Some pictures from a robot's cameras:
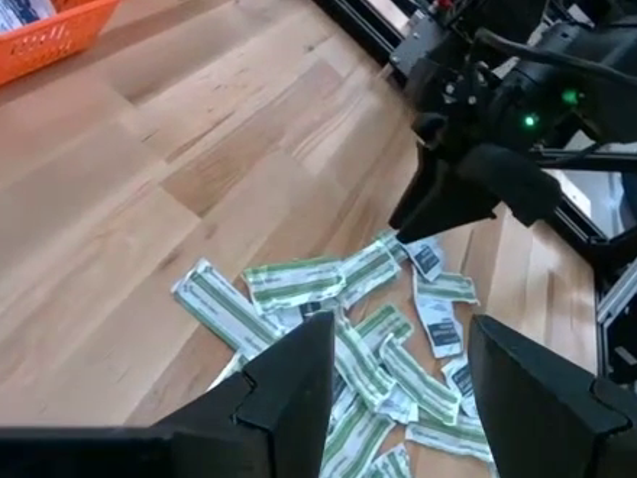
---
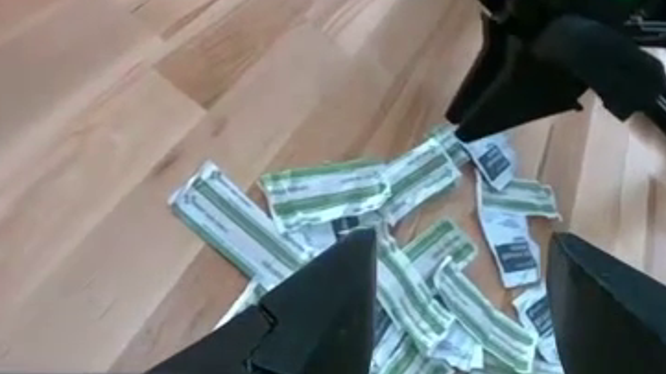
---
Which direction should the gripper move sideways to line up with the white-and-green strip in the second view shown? right
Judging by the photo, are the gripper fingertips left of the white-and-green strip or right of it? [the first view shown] left
